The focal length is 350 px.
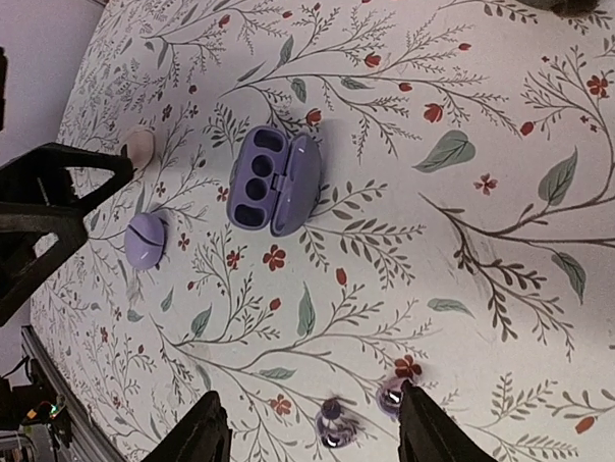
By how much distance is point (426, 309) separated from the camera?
167mm

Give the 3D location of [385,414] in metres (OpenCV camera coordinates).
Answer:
(0.043, 0.101, 0.170)

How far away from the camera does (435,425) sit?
6.9 centimetres

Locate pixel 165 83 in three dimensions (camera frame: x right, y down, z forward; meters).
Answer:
(-0.148, -0.154, 0.320)

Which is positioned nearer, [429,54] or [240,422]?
[429,54]

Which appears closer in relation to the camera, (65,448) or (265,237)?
(265,237)

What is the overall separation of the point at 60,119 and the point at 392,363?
747 millimetres

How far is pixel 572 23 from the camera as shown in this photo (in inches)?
5.20

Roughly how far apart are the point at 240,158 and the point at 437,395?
0.559 ft

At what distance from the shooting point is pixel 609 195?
0.122 m

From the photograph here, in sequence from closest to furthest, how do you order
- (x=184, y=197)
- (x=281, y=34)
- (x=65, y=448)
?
1. (x=281, y=34)
2. (x=184, y=197)
3. (x=65, y=448)

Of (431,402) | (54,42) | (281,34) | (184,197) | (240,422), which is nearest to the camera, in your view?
(431,402)

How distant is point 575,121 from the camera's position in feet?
0.437

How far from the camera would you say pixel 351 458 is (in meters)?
0.175

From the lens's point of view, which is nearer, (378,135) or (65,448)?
(378,135)

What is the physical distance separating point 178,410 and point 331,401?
153mm

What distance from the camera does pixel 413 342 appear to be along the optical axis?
0.551 feet

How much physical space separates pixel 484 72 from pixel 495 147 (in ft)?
0.147

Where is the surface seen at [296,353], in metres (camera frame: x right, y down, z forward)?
(-0.007, 0.074, 0.203)

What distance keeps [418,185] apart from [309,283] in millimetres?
85

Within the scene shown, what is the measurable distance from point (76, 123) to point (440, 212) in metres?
0.554

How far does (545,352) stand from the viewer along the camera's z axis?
132 mm

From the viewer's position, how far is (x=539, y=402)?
12.9cm
